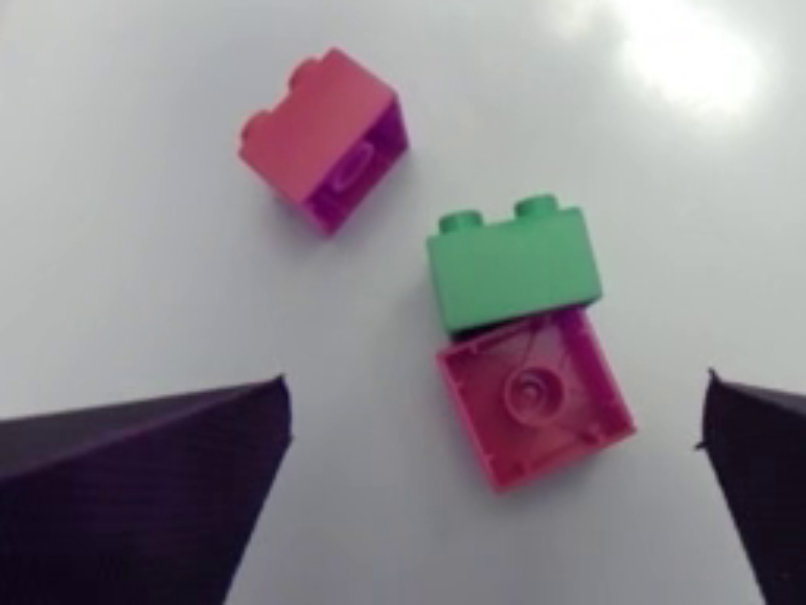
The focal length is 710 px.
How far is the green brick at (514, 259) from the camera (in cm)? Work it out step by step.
Real size ≈ 3.1 cm
Edges: (435, 278), (588, 243)
Size in the image = √((588 − 435)² + (278 − 243)²) = 157 px
Distance from the camera = focal length × real size / size in the image = 710 × 3.1 / 157 = 14.0 cm
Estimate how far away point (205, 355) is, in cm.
16.1
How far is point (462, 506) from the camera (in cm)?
15.5
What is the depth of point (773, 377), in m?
0.164
